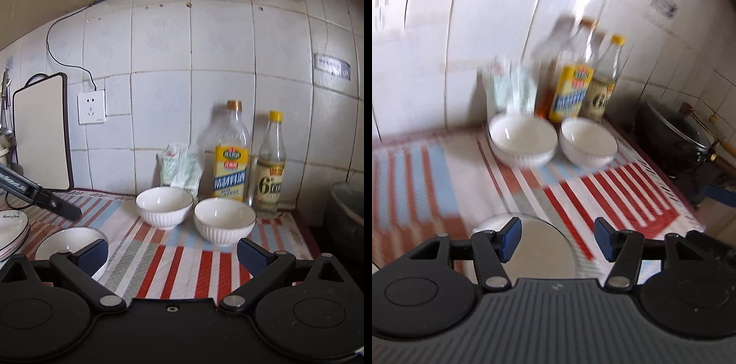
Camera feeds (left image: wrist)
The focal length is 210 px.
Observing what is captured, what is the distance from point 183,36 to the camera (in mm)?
410

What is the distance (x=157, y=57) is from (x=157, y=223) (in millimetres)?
381

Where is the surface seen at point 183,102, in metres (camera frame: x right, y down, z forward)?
(0.006, -0.189, 0.471)

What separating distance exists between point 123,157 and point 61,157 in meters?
0.197

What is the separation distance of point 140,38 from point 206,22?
16.7cm

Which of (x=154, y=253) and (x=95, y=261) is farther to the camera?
(x=154, y=253)

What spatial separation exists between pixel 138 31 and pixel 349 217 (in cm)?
61.9

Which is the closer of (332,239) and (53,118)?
(332,239)

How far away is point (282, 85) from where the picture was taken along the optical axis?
41.2 centimetres

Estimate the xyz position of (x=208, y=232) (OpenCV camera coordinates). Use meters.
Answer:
(0.044, 0.083, 0.339)

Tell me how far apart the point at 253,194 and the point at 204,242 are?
17.4cm

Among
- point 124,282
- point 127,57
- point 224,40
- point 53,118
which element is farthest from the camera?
point 53,118

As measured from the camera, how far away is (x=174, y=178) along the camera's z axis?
0.498 meters

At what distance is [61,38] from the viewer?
1.445 ft

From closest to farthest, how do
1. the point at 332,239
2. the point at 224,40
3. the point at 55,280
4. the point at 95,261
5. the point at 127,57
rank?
the point at 55,280 → the point at 95,261 → the point at 332,239 → the point at 224,40 → the point at 127,57

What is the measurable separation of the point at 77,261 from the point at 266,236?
0.389 metres

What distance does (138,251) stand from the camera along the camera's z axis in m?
0.352

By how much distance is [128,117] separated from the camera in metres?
0.507

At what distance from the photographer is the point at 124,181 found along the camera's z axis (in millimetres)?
576

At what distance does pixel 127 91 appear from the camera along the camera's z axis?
1.580 ft

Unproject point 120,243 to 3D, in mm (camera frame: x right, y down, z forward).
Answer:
(-115, 115, 368)

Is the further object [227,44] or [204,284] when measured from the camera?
[227,44]

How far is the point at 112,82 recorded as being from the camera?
478mm
